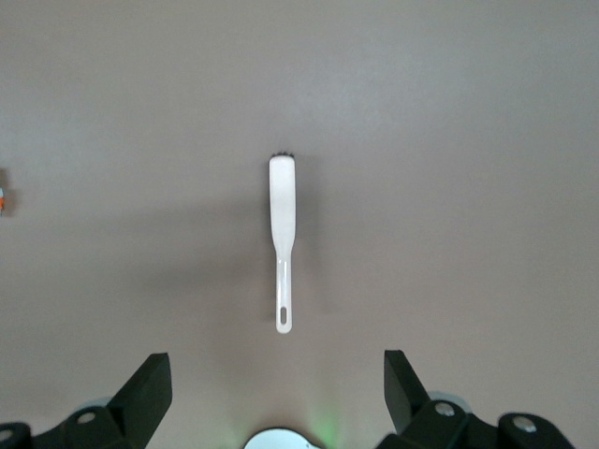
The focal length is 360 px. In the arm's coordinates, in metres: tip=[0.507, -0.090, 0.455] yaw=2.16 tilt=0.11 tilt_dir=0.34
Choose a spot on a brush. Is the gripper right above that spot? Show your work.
Brush: at (283, 215)
Going straight down, the gripper lands at: (299, 201)
Error right in the picture ≈ -0.025 m
Error up in the picture ≈ -0.016 m
Picture right, in the arm's axes = (cos(yaw), sin(yaw)) = (cos(2.16), sin(2.16)) = (-0.556, 0.831)
Picture up, in the arm's axes = (-sin(yaw), cos(yaw)) = (-0.831, -0.556)
Move = error right · picture right + error up · picture up = -0.025 · (-0.556, 0.831) + (-0.016) · (-0.831, -0.556) = (0.027, -0.012) m
Target = tip + move = (0.507, -0.090) + (0.027, -0.012) = (0.534, -0.102) m
Length of the move = √(0.027² + (-0.012)²) = 0.030 m
Lined up (within 0.02 m)? 0.030 ≥ 0.02, so no
